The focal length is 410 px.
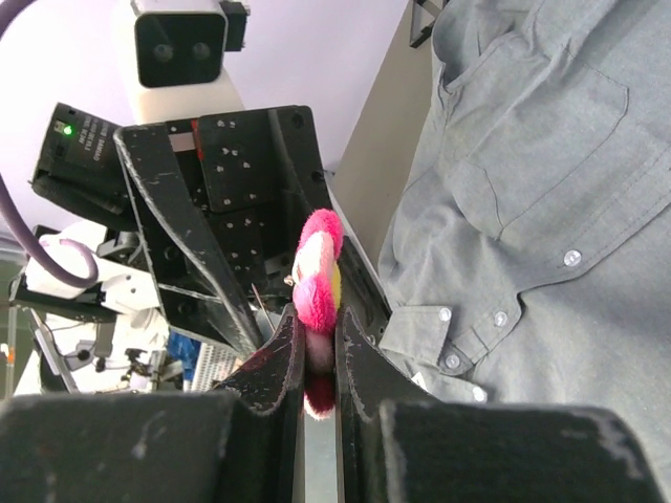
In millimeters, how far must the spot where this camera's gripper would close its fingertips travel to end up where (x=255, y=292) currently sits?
91

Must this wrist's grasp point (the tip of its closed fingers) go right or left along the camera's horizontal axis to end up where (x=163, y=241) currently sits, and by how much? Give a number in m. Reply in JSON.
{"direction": "left", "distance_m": 0.081}

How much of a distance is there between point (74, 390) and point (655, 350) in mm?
773

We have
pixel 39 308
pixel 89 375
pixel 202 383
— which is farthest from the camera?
pixel 89 375

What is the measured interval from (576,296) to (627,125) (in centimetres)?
11.5

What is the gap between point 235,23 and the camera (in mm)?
197

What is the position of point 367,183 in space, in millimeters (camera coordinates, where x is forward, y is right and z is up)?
(584, 46, 101)

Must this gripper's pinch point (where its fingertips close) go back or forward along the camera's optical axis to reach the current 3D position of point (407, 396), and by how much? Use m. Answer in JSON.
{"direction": "back", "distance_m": 0.077}

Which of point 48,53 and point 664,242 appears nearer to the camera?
point 664,242

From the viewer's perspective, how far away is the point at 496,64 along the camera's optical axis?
36.1 centimetres

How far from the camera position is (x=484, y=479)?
30 mm

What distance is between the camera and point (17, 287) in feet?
1.466

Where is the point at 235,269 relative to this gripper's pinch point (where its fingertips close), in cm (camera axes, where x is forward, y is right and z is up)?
(7.8, -5.1, 1.2)

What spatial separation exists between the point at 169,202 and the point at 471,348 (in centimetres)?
27.3

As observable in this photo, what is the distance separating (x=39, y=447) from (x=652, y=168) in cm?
30.7

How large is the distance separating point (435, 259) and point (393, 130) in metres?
0.230

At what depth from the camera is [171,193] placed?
18.2cm

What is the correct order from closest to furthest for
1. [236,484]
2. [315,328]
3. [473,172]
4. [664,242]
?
1. [236,484]
2. [315,328]
3. [664,242]
4. [473,172]

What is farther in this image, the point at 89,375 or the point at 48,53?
the point at 89,375

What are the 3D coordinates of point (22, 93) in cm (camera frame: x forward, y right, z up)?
(56.7, -43.7, 22.5)

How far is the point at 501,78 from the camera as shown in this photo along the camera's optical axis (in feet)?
1.179

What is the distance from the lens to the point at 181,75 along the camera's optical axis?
0.670 feet

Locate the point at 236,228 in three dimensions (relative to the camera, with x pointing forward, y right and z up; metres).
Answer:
(0.223, -0.054, 0.014)

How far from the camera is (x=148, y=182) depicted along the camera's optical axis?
17.9 cm

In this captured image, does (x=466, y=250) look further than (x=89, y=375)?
No

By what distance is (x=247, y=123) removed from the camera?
0.703 feet

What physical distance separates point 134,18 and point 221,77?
52 millimetres
